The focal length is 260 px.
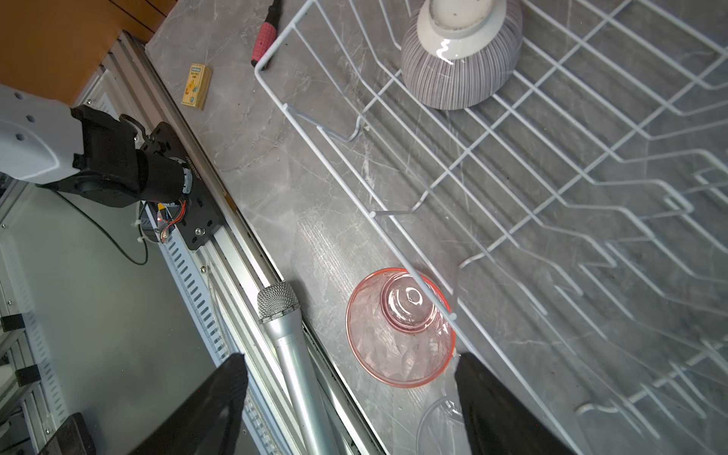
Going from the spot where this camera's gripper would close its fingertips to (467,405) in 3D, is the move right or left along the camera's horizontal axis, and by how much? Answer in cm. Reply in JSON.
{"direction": "right", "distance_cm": 4.0}

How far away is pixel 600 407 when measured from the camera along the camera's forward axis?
8.84 inches

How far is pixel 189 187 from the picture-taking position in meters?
0.376

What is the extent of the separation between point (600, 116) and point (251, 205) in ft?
1.301

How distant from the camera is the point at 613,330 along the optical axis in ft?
0.741

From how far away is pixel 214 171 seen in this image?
0.389m

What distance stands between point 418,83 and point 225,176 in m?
0.287

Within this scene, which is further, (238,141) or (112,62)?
(112,62)

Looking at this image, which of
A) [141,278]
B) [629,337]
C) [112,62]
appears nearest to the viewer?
[629,337]

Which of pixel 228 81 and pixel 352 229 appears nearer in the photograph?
pixel 352 229

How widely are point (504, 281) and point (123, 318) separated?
0.559 meters

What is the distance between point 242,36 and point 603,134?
0.459m

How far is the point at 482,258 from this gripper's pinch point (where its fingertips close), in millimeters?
214

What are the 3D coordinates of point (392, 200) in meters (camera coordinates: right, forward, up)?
(0.042, 0.294, 0.021)

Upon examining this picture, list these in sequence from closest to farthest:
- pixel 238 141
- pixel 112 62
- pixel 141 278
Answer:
1. pixel 238 141
2. pixel 141 278
3. pixel 112 62

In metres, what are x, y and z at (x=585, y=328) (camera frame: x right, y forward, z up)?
(0.209, 0.232, -0.093)

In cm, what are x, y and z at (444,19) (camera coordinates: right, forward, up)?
(7.3, 21.0, 15.5)

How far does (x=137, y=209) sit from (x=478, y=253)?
513 millimetres

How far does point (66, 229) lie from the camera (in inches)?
18.87

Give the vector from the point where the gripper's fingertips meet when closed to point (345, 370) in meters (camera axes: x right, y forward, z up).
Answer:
(-0.011, 0.204, -0.113)

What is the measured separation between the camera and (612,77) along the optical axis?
0.237m

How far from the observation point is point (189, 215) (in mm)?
377

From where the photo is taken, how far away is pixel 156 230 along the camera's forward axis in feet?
1.305

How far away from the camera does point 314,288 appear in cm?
31.7

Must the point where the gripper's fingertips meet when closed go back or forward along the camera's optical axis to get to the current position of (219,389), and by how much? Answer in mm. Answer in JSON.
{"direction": "back", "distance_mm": 21}

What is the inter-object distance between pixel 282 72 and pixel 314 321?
0.314 meters

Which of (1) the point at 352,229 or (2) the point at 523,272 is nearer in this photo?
(2) the point at 523,272
